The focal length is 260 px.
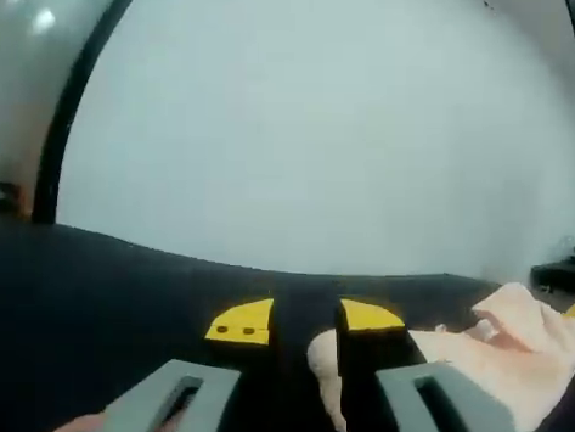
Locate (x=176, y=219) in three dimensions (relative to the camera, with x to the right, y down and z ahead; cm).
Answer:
(-26.2, 1.3, 57.0)

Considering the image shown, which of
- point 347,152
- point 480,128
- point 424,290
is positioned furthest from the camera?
point 480,128

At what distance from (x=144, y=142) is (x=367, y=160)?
58.2cm

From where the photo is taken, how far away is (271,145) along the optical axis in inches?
23.91

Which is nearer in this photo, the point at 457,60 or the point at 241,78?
the point at 241,78

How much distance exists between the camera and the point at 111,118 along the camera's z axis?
51.2 centimetres

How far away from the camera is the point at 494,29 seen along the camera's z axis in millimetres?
792

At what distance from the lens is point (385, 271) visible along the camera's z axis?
26.98 inches

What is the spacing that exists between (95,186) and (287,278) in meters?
0.52

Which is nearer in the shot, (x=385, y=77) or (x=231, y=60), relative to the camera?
(x=231, y=60)

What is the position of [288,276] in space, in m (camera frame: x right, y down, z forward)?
(0.001, 0.133, 0.554)

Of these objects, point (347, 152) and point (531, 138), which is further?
point (531, 138)

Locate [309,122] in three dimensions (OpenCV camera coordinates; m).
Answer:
(0.053, -0.237, 0.623)

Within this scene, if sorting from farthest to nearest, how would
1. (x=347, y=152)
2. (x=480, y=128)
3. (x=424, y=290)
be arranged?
(x=480, y=128) > (x=347, y=152) > (x=424, y=290)

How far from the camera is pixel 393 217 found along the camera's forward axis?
2.239ft

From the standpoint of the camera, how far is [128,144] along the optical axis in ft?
1.74

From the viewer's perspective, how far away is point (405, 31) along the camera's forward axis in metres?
0.67

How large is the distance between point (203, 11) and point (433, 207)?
3.022 feet

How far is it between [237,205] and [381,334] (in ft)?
1.79

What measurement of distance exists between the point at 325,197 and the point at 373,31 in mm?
583

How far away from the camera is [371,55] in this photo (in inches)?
25.55

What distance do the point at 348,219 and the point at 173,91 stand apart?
55.9 cm

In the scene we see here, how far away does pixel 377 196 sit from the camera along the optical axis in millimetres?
669
